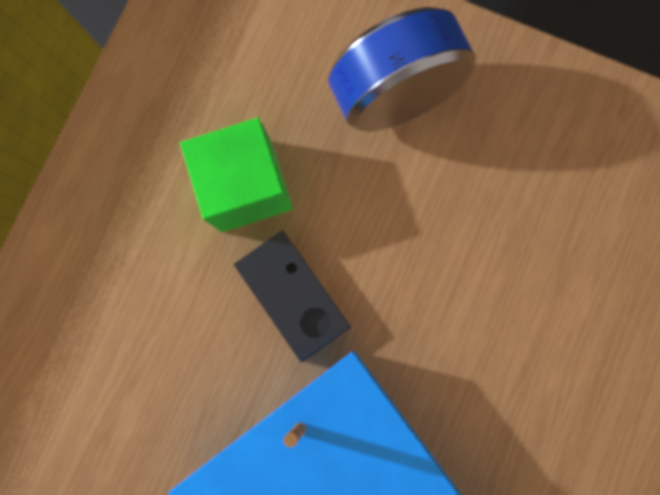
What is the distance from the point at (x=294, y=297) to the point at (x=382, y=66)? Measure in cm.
15 cm.

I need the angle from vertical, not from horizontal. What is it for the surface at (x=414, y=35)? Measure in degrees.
81°.

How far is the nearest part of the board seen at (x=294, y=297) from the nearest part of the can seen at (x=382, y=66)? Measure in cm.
8 cm.

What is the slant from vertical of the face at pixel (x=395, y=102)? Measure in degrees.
0°.

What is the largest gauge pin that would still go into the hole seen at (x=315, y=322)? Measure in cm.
2 cm.

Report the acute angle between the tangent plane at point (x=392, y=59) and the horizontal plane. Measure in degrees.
14°.

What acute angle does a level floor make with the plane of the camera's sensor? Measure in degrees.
9°.

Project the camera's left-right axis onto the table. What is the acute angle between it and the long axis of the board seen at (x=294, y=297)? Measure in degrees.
55°.

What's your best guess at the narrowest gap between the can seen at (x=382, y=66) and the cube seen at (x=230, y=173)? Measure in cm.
5 cm.

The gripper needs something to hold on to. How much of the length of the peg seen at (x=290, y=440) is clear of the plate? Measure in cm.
4 cm.

